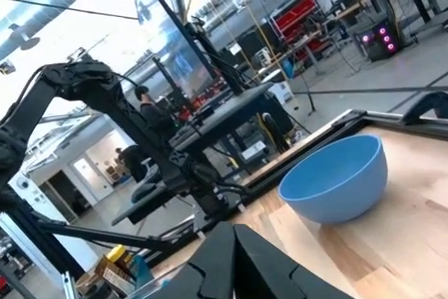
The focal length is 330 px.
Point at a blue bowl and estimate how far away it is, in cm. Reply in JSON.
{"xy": [328, 195], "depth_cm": 38.5}
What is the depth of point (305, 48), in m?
5.280
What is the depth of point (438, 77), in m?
2.867
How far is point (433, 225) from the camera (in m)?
0.337
